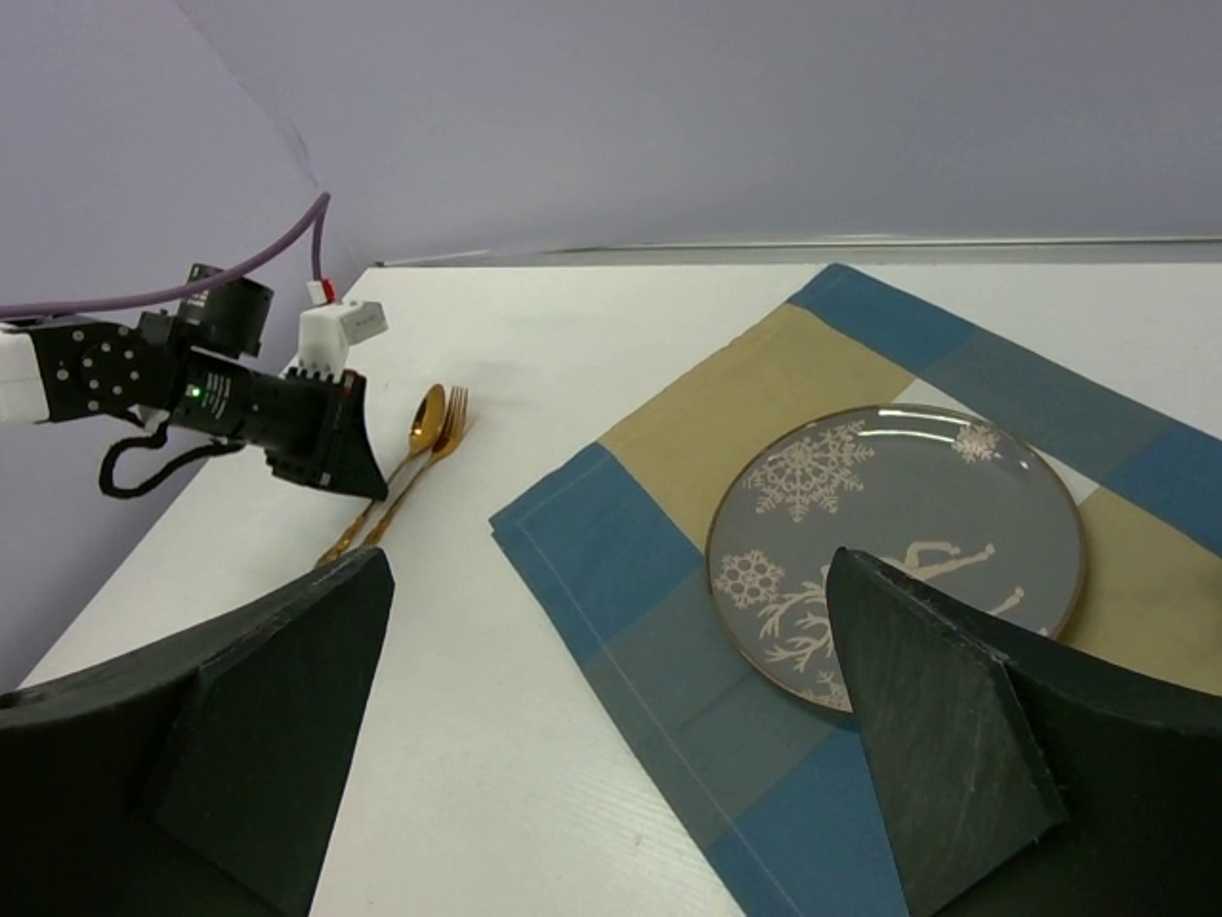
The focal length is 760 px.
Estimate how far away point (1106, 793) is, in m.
0.06
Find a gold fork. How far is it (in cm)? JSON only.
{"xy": [455, 411], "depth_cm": 70.1}
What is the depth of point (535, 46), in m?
0.65
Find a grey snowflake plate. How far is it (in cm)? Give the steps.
Pixel: (927, 488)
Edges: (717, 606), (1060, 482)
Apparent size = √((1060 - 717)² + (606 - 482)²) = 365 px
Physical size ≈ 21.0 cm
Distance from the camera = focal length × physical size / apparent size = 760 × 21.0 / 365 = 43.7 cm
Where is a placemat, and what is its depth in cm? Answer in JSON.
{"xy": [760, 772], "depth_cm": 40.7}
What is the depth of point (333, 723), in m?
0.12
